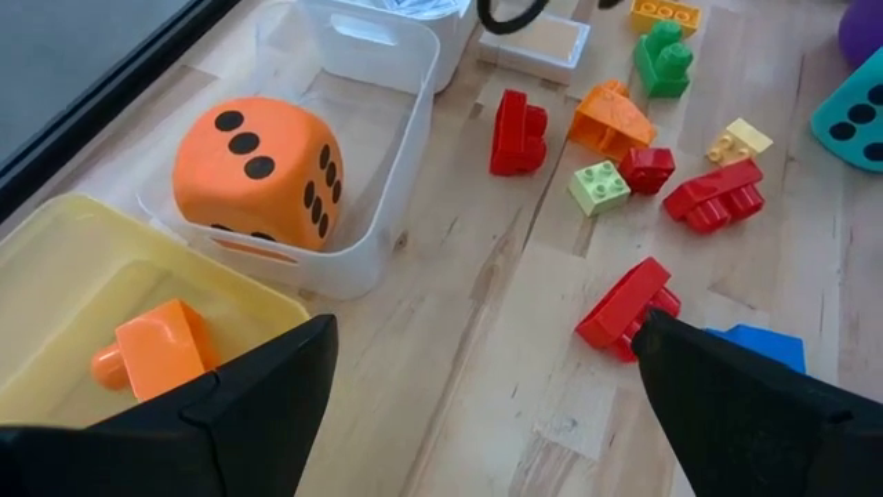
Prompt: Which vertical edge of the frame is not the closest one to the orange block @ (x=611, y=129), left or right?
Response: left

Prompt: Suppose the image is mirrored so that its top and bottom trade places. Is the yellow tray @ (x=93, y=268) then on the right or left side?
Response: left

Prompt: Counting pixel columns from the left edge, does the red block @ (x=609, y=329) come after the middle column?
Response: yes

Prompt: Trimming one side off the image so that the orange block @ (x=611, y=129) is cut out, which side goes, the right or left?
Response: right

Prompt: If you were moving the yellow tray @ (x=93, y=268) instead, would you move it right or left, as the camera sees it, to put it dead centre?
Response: right

